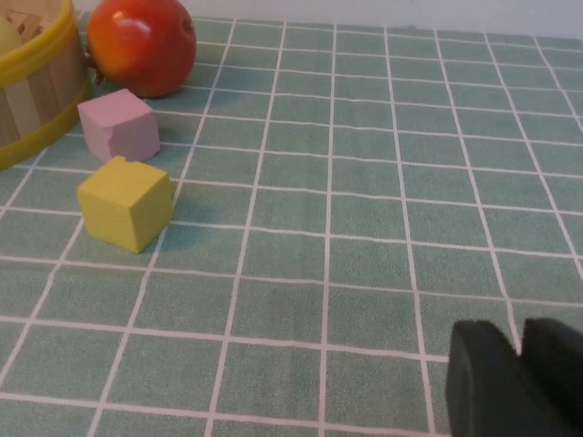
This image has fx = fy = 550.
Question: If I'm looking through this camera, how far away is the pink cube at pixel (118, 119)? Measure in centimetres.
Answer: It's about 34.3cm away.

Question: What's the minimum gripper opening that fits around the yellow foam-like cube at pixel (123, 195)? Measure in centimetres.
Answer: It measures about 5.3cm.

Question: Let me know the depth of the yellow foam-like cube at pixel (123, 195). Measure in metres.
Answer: About 0.291m from the camera.

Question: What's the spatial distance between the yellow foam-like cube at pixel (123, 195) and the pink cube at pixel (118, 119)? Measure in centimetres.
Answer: Just about 7.5cm.

